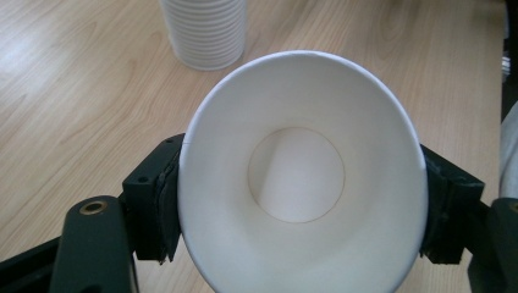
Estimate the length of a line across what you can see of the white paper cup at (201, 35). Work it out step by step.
Physical size ≈ 6.6 cm
Opposite edges: (170, 35), (244, 35)
Size in the image = 244 - 170 = 74 px
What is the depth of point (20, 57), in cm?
24.5
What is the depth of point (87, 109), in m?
0.23
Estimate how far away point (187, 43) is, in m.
0.23
